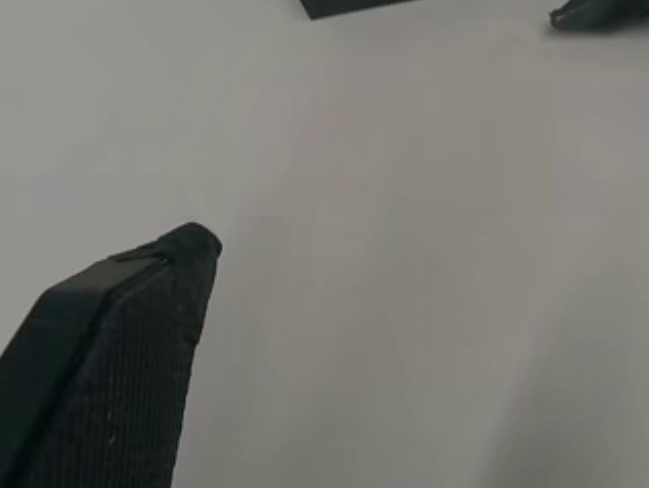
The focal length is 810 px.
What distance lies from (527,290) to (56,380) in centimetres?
12.5

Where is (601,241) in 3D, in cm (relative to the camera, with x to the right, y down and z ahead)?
(6.5, 0.0, 18.3)

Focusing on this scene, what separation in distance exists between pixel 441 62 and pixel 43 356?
0.160 metres

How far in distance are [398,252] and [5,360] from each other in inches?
4.48

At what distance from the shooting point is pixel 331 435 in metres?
0.152

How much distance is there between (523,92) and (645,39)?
1.84 inches

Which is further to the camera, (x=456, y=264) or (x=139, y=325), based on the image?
(x=456, y=264)

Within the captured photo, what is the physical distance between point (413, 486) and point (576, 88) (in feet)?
0.382

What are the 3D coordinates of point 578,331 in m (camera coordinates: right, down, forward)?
(0.055, 0.019, 0.170)

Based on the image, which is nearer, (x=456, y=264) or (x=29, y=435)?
(x=29, y=435)

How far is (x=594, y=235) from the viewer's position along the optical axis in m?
0.184

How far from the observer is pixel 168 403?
89 millimetres

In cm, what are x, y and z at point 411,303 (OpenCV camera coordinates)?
(1.8, 1.2, 17.0)

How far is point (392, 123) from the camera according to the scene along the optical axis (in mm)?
197

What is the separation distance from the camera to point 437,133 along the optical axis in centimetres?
19.7

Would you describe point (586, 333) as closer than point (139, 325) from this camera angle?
No

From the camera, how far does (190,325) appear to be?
0.096 meters

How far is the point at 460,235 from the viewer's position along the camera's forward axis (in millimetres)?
180

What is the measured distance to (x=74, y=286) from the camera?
0.080 m

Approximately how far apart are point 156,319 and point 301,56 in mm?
133

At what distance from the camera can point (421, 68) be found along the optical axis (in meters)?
0.208
